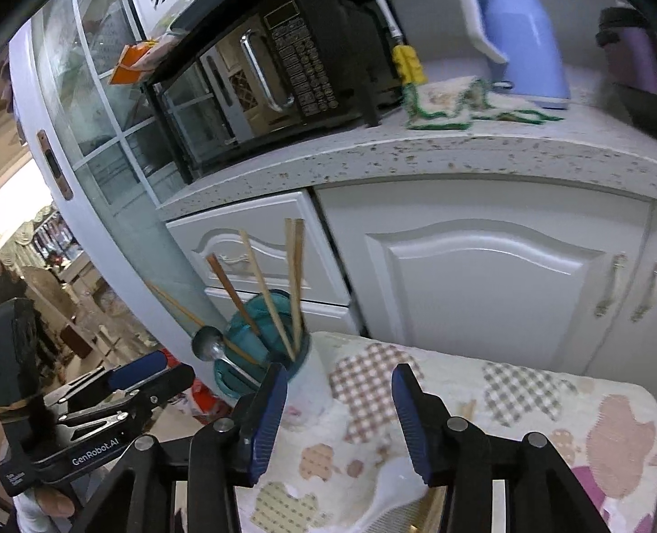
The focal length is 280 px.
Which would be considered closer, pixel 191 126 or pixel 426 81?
pixel 426 81

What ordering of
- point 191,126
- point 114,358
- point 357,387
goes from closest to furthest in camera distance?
point 357,387 → point 191,126 → point 114,358

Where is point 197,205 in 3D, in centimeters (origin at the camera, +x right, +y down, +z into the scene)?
(-25.6, -12.6, 49.7)

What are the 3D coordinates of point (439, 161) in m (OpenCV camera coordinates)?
(0.108, -0.107, 0.248)

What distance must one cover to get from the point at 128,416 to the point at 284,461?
240 millimetres

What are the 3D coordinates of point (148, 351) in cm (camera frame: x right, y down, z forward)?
(-109.1, 47.1, 136.2)

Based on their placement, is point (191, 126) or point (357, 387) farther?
point (191, 126)

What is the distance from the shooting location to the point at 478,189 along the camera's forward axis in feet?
0.852

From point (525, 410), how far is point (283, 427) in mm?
301

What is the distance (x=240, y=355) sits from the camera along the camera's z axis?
1.025 ft

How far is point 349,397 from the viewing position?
32.7cm

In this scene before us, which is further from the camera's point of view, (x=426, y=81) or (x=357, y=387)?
(x=426, y=81)

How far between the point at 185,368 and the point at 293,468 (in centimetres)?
20.5

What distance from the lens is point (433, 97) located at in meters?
0.276

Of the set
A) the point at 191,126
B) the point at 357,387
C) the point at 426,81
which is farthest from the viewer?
the point at 191,126

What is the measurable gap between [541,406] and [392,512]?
204 millimetres

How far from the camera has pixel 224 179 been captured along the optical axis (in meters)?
0.430

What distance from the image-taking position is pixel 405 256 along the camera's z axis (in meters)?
0.378

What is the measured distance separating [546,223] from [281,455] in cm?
41.7

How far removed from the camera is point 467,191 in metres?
0.269

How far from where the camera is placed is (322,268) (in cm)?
44.3

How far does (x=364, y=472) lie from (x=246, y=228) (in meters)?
0.409

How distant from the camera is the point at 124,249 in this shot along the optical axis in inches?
22.76
